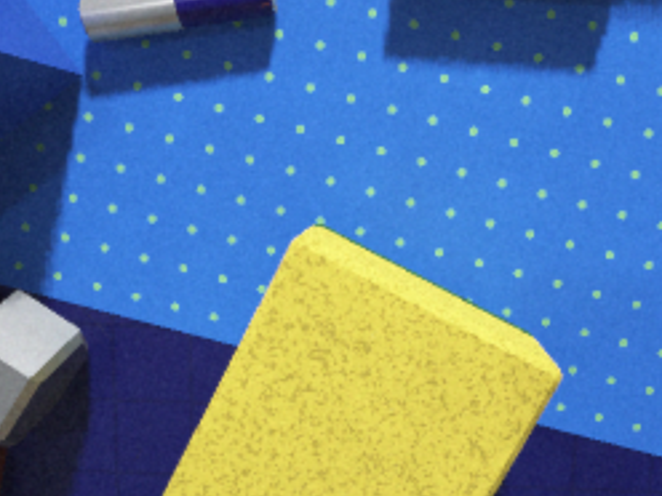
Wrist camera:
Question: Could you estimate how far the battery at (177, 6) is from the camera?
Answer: It's roughly 17.4 cm from the lens.

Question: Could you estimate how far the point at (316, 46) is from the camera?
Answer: It's roughly 18.2 cm from the lens.

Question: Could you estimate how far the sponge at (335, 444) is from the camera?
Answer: It's roughly 15.7 cm from the lens.

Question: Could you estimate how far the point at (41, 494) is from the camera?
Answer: It's roughly 20.2 cm from the lens.

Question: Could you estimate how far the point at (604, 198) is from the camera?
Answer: It's roughly 18.0 cm from the lens.

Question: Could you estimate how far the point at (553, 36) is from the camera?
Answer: It's roughly 17.7 cm from the lens.

